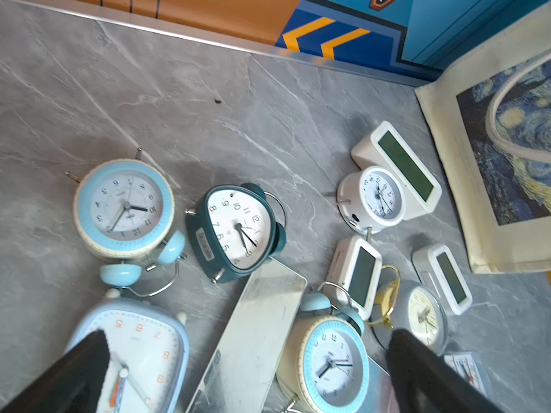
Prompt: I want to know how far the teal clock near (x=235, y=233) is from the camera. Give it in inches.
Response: 11.3in

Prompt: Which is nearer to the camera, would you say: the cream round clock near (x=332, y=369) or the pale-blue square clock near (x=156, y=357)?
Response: the pale-blue square clock

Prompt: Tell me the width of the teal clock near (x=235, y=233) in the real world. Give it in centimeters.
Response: 9.1cm

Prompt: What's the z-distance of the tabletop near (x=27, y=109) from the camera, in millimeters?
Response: 290mm

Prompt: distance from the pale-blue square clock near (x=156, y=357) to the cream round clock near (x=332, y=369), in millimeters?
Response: 168mm

